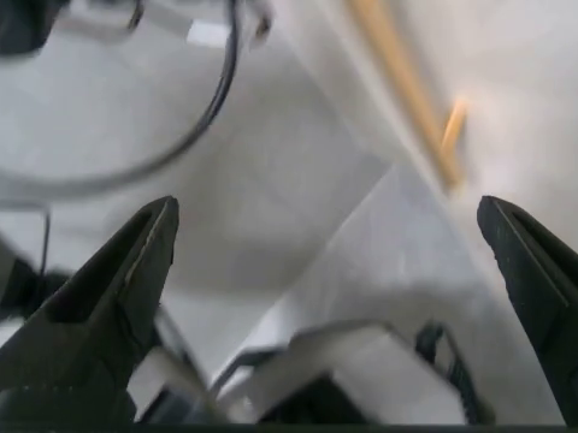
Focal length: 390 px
**Question:** Depth estimate for the spot at pixel [318, 113], please. A rough figure will do. Say it as you would aloud.
**Answer:** Eighty-one centimetres

**Question:** The spot at pixel [394, 205] and the spot at pixel [102, 146]: which is further from the camera?
**Answer:** The spot at pixel [394, 205]

**Question:** Can you measure the spot at pixel [318, 113] to the spot at pixel [210, 212]? A rough figure will do. Say it as you would aloud.
**Answer:** Thirty centimetres

**Question:** Check whether the distance from the camera to the spot at pixel [201, 243] is below 200 centimetres. True or false?
**Answer:** True

**Question:** In this picture, how far from the camera is the spot at pixel [210, 212]? A rough figure will do. Say it as you would aloud.
**Answer:** Eighty centimetres

